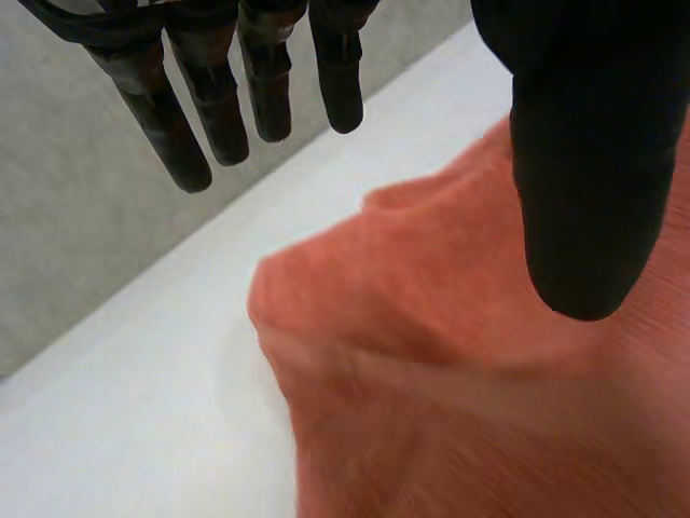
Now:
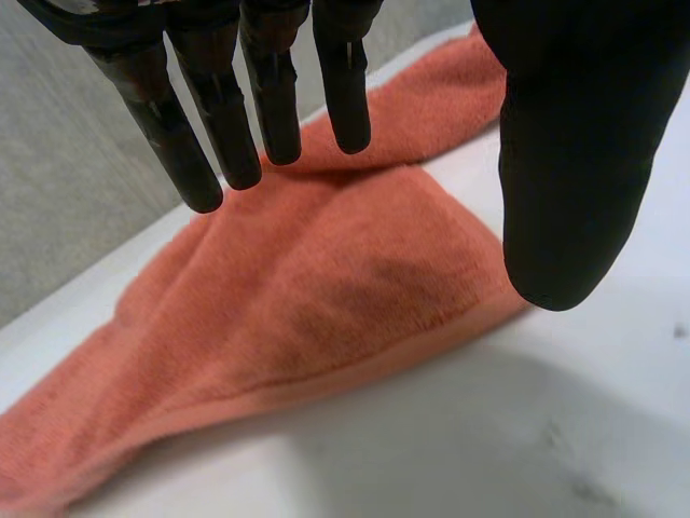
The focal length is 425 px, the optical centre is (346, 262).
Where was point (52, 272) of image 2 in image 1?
[168, 234]
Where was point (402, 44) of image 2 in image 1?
[465, 17]
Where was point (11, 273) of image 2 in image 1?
[138, 235]
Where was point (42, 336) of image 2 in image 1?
[181, 285]
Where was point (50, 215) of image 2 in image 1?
[166, 186]
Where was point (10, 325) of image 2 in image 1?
[139, 277]
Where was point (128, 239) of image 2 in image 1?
[226, 205]
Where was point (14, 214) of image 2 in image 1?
[140, 185]
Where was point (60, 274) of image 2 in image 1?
[174, 236]
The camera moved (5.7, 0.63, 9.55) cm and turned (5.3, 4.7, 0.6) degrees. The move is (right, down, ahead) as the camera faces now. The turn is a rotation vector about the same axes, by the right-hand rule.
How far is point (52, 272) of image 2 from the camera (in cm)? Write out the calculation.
Match in image 1: (168, 234)
Lens distortion: small
Without the rotation = (168, 234) rotated by (-5.3, -4.7, -0.6) degrees = (126, 275)
Shift in x = 126 - 52 = 74 px
Pixels from centre = 126 - 346 = -220 px
Depth = (focal length · move right - pixels from centre · move ahead) / shift = (425 · 5.7 - (-220) · 9.55) / 74 = (2422.5 - (-2101)) / 74 = 4523.5 / 74 = 61.1 cm
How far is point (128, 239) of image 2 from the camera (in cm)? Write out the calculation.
Match in image 1: (226, 205)
Lens distortion: small
Without the rotation = (226, 205) rotated by (-5.3, -4.7, -0.6) degrees = (188, 245)
Shift in x = 188 - 128 = 60 px
Pixels from centre = 188 - 346 = -158 px
Depth = (focal length · move right - pixels from centre · move ahead) / shift = (425 · 5.7 - (-158) · 9.55) / 60 = (2422.5 - (-1508.9)) / 60 = 3931.4 / 60 = 65.5 cm
